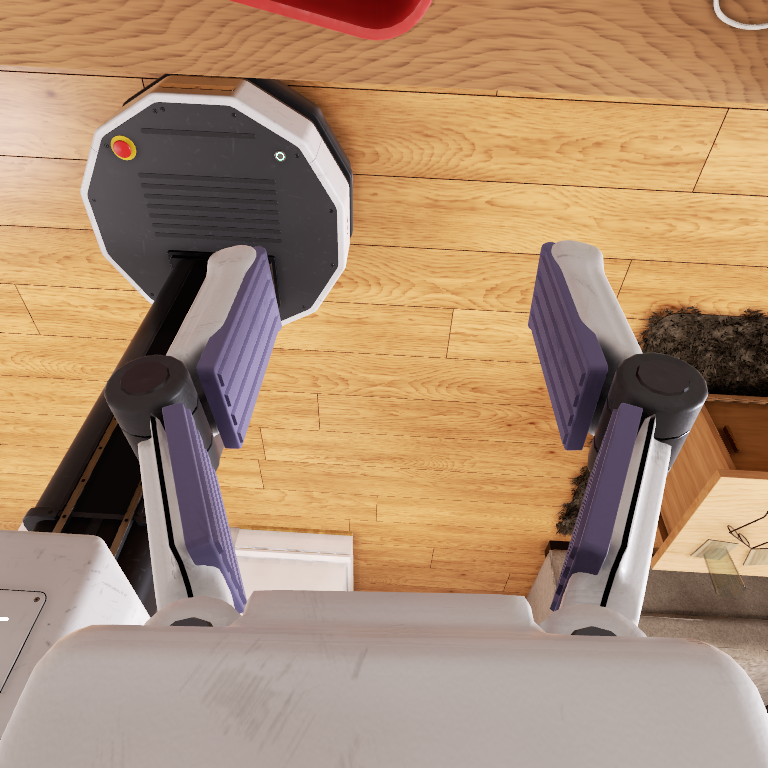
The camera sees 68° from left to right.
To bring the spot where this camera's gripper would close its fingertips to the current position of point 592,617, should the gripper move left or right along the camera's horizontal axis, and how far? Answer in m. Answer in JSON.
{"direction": "right", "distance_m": 0.021}

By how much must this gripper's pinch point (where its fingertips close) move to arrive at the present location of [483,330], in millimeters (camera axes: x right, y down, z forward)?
(293, -142, 1550)

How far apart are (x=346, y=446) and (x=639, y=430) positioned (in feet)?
6.64

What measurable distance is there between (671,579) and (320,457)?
1.54 metres

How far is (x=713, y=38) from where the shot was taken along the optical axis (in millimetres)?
412

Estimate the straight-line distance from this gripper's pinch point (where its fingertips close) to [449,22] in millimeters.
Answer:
374

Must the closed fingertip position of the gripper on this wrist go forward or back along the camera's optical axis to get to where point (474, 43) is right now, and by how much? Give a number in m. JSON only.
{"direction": "forward", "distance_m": 0.286}

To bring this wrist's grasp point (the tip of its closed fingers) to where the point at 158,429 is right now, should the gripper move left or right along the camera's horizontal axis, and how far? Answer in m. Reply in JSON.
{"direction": "left", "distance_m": 0.042}

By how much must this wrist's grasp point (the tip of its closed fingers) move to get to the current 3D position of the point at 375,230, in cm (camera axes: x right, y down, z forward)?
(-2.7, -38.3, 133.8)

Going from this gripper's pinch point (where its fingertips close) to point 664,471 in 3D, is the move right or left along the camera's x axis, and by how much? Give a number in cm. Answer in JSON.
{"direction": "right", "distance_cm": 4.2}

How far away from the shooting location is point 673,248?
146.6cm

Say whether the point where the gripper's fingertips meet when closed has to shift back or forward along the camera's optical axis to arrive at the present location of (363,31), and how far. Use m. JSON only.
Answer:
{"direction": "forward", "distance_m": 0.182}

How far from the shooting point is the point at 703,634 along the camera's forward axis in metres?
2.14

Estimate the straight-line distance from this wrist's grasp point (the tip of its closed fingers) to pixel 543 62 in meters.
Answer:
0.39

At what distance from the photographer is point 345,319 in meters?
1.68

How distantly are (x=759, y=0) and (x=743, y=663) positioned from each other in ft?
7.93

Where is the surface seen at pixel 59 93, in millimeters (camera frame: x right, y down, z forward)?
(-733, -656, 1274)

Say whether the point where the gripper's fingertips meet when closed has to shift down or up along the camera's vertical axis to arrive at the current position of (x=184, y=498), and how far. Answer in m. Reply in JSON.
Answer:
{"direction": "down", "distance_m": 0.035}

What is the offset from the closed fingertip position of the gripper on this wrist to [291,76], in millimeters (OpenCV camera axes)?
(-77, -224, 308)

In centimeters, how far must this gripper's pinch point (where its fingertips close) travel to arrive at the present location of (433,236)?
139.7
